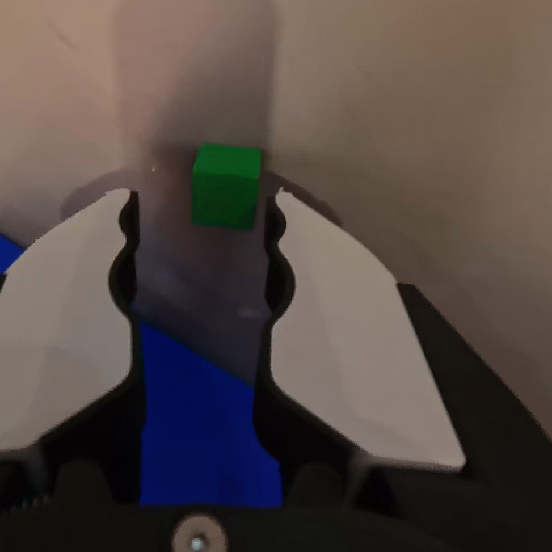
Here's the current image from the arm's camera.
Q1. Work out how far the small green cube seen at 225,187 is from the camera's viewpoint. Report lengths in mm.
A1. 136

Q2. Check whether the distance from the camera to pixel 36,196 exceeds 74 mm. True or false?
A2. True

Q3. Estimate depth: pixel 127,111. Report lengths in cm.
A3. 13.8

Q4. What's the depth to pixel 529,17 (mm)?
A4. 124

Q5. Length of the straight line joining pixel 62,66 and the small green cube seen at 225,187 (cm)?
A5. 6.4

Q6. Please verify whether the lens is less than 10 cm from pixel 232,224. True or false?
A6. False

